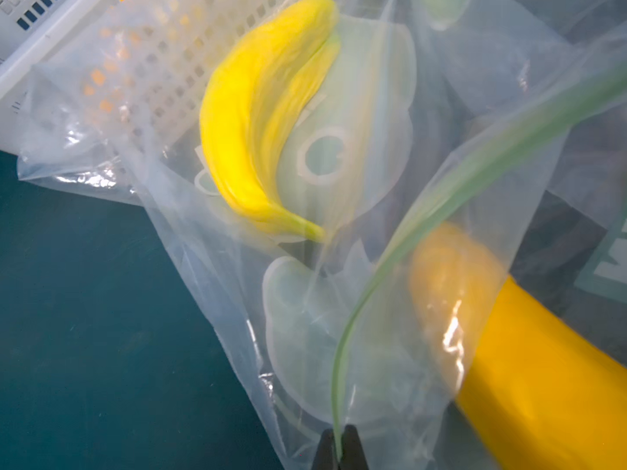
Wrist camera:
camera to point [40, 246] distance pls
27.6 centimeters

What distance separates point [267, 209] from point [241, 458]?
12.4 centimeters

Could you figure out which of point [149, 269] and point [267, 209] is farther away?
point [149, 269]

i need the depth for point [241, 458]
15.0 centimeters

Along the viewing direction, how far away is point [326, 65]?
21.2 centimeters

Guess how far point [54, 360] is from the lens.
22.3 centimeters

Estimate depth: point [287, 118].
20.3 centimeters

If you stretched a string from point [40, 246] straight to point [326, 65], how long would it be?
28.2 centimeters

